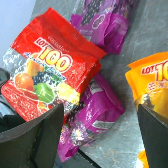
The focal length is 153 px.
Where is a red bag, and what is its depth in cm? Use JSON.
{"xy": [49, 82], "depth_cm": 24.0}
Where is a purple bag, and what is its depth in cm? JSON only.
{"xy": [96, 117], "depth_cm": 23.8}
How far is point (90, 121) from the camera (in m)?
0.25
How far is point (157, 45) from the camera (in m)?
0.26
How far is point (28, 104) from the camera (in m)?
0.26
